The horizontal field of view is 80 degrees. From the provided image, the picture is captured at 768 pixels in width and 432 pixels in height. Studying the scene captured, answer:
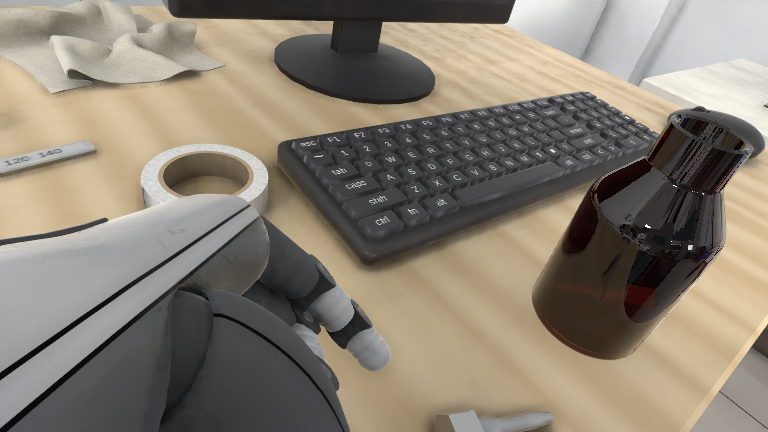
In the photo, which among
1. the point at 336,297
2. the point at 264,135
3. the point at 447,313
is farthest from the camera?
the point at 264,135

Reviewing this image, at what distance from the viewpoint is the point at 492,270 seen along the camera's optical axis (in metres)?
0.32

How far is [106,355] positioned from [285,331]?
3.5 centimetres

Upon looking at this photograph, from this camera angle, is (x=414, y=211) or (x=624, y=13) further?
(x=624, y=13)

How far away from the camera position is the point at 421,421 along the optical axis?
0.22m

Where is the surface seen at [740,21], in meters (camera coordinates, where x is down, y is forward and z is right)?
(-0.525, 1.231, 0.963)

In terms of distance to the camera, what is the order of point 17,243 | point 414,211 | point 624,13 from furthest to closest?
point 624,13 > point 414,211 > point 17,243

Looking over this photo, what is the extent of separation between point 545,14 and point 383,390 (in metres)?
1.26

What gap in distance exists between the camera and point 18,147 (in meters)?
0.33

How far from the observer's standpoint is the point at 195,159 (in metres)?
0.33

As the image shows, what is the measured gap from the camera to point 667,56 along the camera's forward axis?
4.548 feet

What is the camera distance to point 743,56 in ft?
4.09

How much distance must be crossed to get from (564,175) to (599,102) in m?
0.20

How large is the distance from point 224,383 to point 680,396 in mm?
282

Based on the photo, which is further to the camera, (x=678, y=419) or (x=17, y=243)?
(x=678, y=419)

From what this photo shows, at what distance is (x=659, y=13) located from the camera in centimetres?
128.7

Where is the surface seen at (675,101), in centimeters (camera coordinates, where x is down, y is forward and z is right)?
(-18.8, 75.0, 48.0)

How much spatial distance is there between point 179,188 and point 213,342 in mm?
273

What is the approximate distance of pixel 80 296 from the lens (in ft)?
0.21

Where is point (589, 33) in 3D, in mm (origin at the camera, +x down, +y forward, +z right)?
(-573, 1432, 645)

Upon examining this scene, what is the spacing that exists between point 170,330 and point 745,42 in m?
1.62

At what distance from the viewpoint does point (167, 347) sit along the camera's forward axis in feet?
0.23

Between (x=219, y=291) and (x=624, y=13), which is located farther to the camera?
(x=624, y=13)
